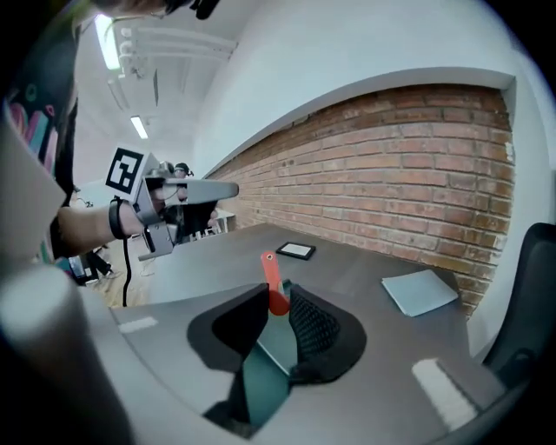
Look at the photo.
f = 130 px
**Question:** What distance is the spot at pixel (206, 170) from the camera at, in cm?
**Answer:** Roughly 214.0 centimeters.

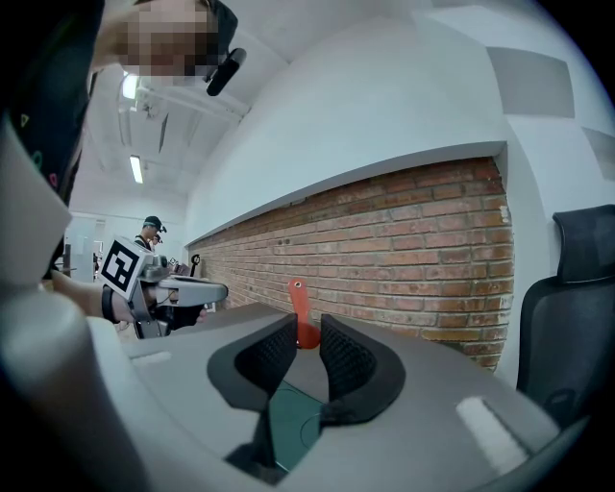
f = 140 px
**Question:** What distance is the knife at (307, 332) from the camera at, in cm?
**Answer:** Roughly 10.3 centimeters.

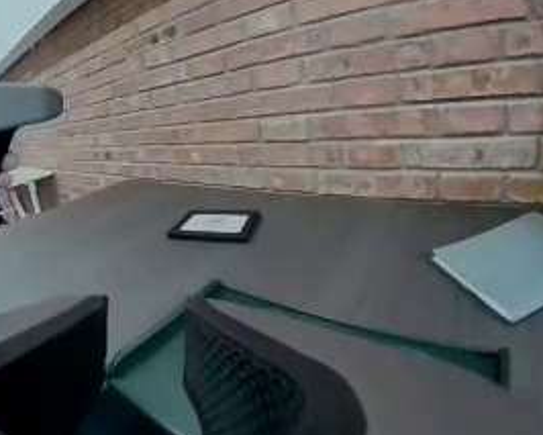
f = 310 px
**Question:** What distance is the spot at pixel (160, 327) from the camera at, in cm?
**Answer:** Roughly 24.1 centimeters.

